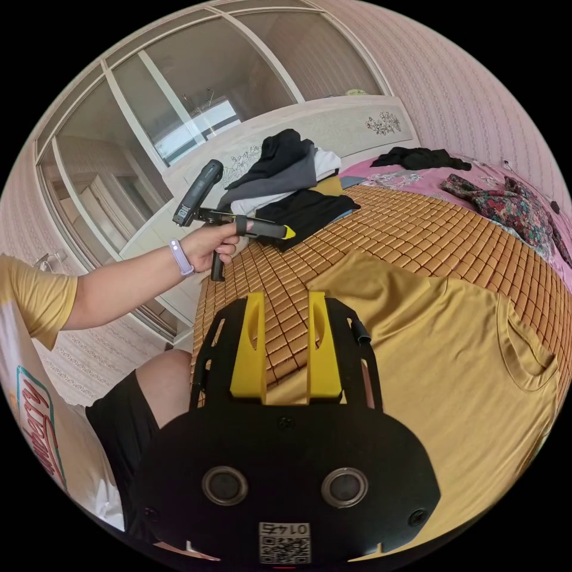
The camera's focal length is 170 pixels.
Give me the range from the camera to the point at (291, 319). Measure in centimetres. roughly 27.2 centimetres
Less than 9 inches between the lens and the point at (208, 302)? no
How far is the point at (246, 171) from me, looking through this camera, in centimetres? roughly 69.0 centimetres
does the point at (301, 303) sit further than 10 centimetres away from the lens yes
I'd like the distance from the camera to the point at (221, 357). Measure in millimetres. roughly 71 millimetres
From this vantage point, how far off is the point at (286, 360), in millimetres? roughly 225 millimetres
